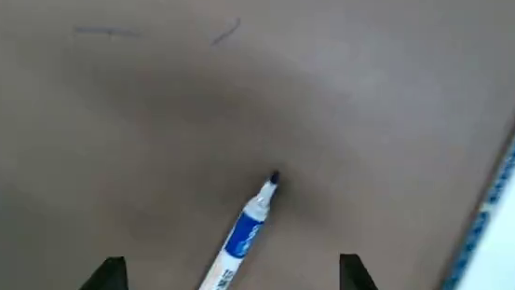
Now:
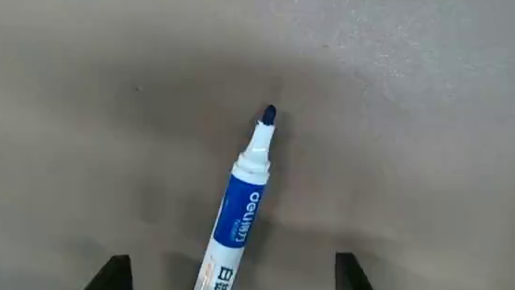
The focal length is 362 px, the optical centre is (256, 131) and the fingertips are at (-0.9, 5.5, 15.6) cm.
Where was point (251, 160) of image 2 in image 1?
[257, 204]
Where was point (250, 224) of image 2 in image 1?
[251, 244]
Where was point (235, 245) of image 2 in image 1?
[237, 256]
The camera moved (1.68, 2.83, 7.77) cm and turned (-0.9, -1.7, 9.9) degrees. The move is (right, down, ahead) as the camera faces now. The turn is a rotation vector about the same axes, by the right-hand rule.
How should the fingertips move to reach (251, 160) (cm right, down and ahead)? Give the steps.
In image 1: (257, 204)
Lens distortion: small
With the camera's turn undone = (257, 204) rotated by (0.9, 1.7, -9.9) degrees = (280, 196)
Parallax in y = 196 − 160 = 36 px
Pixels from centre = 196 − 131 = 65 px
Depth = (focal length × move down − pixels from centre × move ahead) ÷ parallax = (362 × 2.83 − 65 × 7.77) ÷ 36 = (1024.46 − 505.05) ÷ 36 = 519.41 ÷ 36 = 14.4 cm
Right of the camera = (x − centre x) × depth ÷ focal length = (251 − 256) × 14.4 ÷ 362 = -0.2 cm
Down from the camera = (y − centre y) × depth ÷ focal length = (160 − 131) × 14.4 ÷ 362 = 1.2 cm
From the fingertips = (right, down, depth) − fingertips = (-0.2, 1.2, 14.4) − (-0.9, 5.5, 15.6) = (0.7, -4.3, -1.2) cm
Between the fingers? no
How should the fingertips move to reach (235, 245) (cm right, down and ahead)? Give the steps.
In image 1: (237, 256)
Lens distortion: small
With the camera's turn undone = (237, 256) rotated by (0.9, 1.7, -9.9) degrees = (269, 250)
Parallax in x = 269 − 235 = 34 px
Pixels from centre = 269 − 256 = 13 px
Depth = (focal length × move right − pixels from centre × move ahead) ÷ parallax = (362 × 1.68 − 13 × 7.77) ÷ 34 = (608.16 − 101.01) ÷ 34 = 507.15 ÷ 34 = 14.9 cm
Right of the camera = (x − centre x) × depth ÷ focal length = (235 − 256) × 14.9 ÷ 362 = -0.9 cm
Down from the camera = (y − centre y) × depth ÷ focal length = (245 − 131) × 14.9 ÷ 362 = 4.7 cm
From the fingertips = (right, down, depth) − fingertips = (-0.9, 4.7, 14.9) − (-0.9, 5.5, 15.6) = (0.0, -0.8, -0.7) cm
Between the fingers? yes
